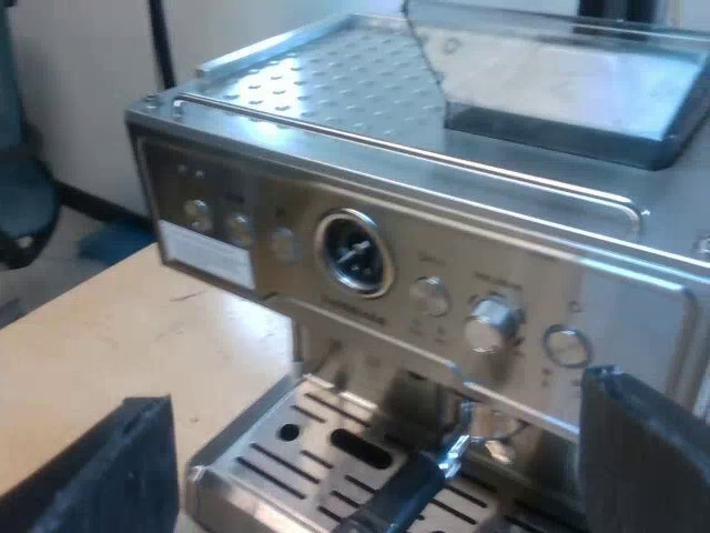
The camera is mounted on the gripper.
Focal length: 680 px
Query: Where along the depth axis is the bean hopper at x=566, y=82, counting from the camera?
Result: Approximately 270mm
Query: Report the depth value at the surface at x=361, y=227.
Result: Approximately 291mm
Query: Is it the gauge at x=355, y=253 or the slotted drip tray at x=288, y=445 that's farther from the camera?
Result: The slotted drip tray
Query: Camera-to-surface at x=102, y=37 range?
Result: Approximately 1899mm
Query: Need depth of the surface at x=199, y=214 from the camera.
Result: Approximately 359mm
Query: 100mm: is the surface at x=650, y=348 farther than that from the camera? Return a boolean.
Result: True
Query: What distance separates the surface at x=297, y=198 from the camera?
Result: Approximately 305mm
Query: is the surface at x=12, y=340 nearer to camera compared to the surface at x=490, y=303
Return a boolean.
Result: False
